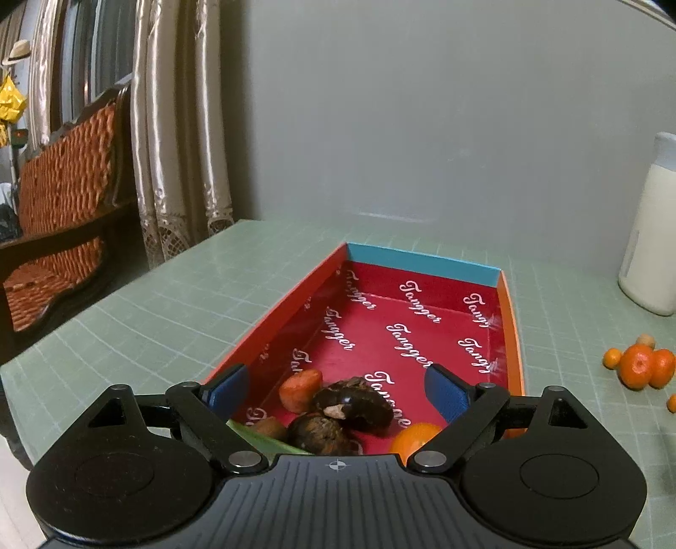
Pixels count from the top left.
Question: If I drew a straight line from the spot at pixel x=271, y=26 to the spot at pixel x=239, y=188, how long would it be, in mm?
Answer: roughly 386 mm

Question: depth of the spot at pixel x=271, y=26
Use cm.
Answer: roughly 47.4 cm

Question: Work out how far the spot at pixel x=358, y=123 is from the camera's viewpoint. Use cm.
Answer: roughly 51.5 cm

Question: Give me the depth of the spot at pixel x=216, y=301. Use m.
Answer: roughly 0.348 m

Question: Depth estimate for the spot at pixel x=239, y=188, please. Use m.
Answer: roughly 0.679 m

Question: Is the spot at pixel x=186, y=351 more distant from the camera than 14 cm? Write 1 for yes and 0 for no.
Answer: 1

